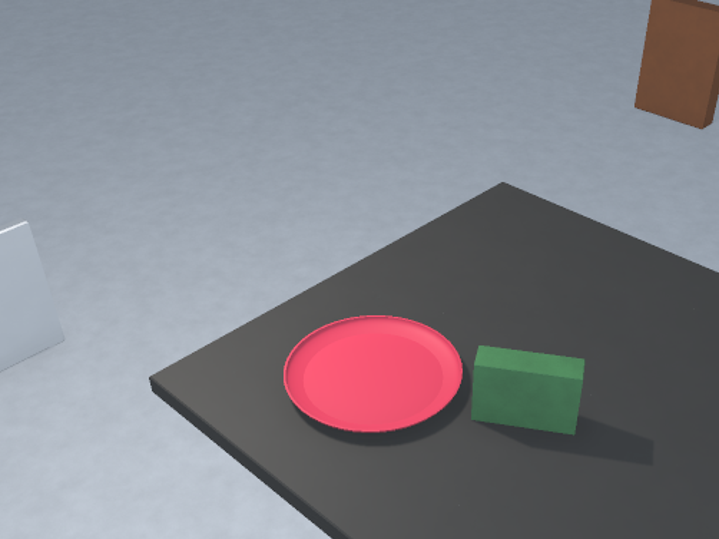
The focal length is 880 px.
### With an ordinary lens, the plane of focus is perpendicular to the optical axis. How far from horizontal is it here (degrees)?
Around 56°.

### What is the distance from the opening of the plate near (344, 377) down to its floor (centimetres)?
Around 1.3 cm.

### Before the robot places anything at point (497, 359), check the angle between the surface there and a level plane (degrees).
Around 0°.

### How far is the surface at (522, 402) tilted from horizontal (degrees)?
Around 90°.

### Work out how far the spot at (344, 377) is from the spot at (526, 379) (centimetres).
Around 25.6 cm.

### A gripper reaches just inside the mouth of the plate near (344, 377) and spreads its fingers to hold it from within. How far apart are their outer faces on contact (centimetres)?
Around 23.1 cm.

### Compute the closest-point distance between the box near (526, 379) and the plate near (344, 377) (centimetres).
Around 2.3 cm.

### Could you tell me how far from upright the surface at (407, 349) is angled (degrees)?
Around 90°.

